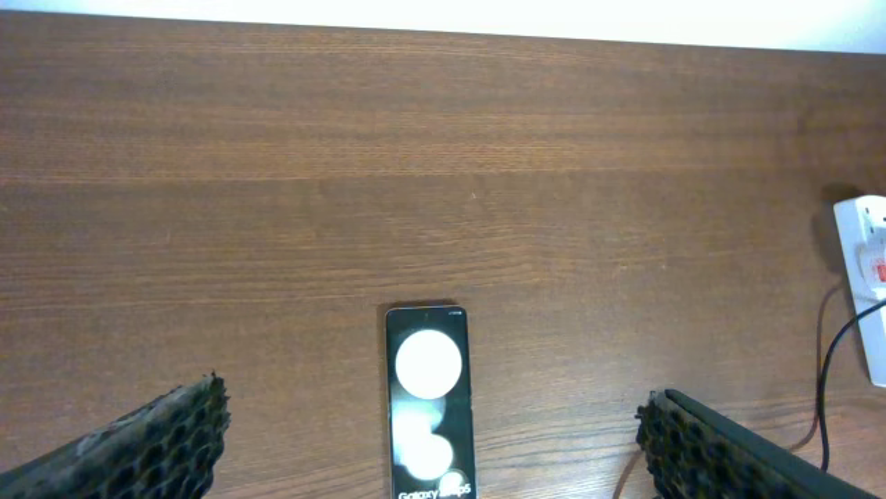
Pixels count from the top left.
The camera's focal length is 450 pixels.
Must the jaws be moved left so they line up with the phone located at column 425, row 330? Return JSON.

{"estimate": true}

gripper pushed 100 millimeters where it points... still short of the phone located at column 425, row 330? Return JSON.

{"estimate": true}

